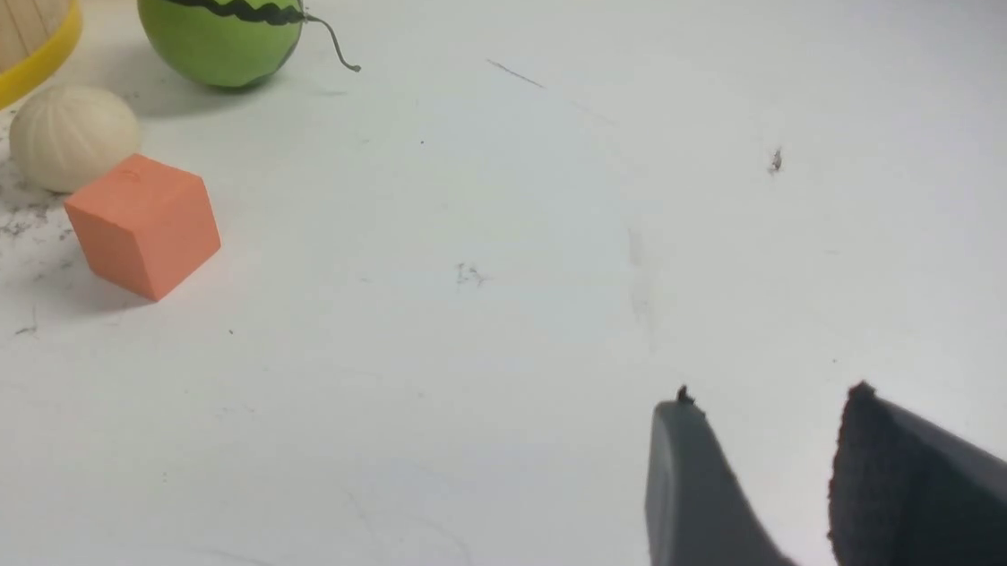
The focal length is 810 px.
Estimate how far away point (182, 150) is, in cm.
37.2
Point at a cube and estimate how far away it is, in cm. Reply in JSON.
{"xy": [141, 217], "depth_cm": 28.3}
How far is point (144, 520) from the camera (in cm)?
23.5
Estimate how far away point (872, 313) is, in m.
0.283
